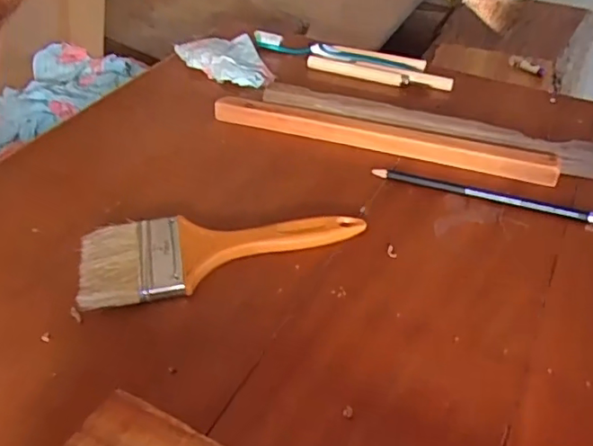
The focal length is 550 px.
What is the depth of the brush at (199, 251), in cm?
37.0
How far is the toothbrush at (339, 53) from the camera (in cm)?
59.9
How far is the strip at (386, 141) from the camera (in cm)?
46.9
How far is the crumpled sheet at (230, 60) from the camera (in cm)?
58.0
